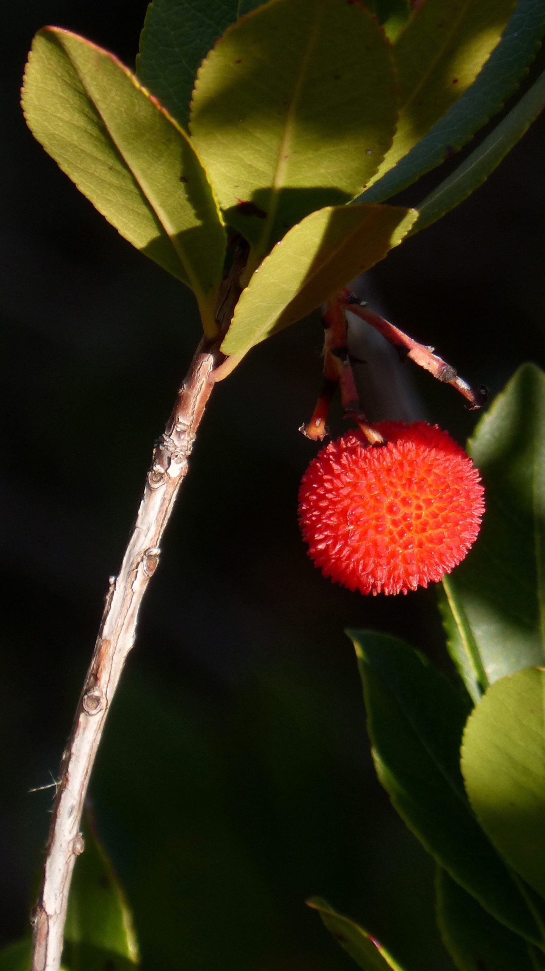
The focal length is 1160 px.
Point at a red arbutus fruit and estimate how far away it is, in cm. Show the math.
Pixel: (391, 507)
Endpoints: (303, 538), (478, 476)
Size in pixels = √((478 - 303)² + (538 - 476)²) = 186 px
True size ≈ 2.2 cm
Distance from the camera = focal length × true size / size in pixels = 1160 × 2.2 / 186 = 13.7 cm
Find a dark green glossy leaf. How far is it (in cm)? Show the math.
Pixel: (432, 771)
Endpoints: (365, 631), (534, 940)
Size in pixels = √((534 - 365)² + (940 - 631)²) = 352 px
True size ≈ 4.4 cm
Distance from the camera = focal length × true size / size in pixels = 1160 × 4.4 / 352 = 14.5 cm
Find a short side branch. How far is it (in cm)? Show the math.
Pixel: (419, 352)
Endpoints: (345, 296), (485, 403)
Size in pixels = √((485 - 345)² + (403 - 296)²) = 176 px
True size ≈ 1.8 cm
Distance from the camera = focal length × true size / size in pixels = 1160 × 1.8 / 176 = 11.9 cm
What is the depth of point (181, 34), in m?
0.112
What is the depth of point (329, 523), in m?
0.135
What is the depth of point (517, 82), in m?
0.116
